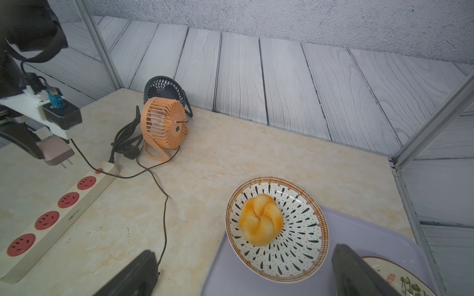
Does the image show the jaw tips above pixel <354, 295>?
Yes
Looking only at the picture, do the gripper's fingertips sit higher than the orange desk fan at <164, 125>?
No
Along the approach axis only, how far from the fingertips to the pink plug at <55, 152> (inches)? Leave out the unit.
8.9
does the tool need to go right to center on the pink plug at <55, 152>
No
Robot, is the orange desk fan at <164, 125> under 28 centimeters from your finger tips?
No
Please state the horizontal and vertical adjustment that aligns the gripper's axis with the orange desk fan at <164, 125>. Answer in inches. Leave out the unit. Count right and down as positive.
[-7.3, 1.2]
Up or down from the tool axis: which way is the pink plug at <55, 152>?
down
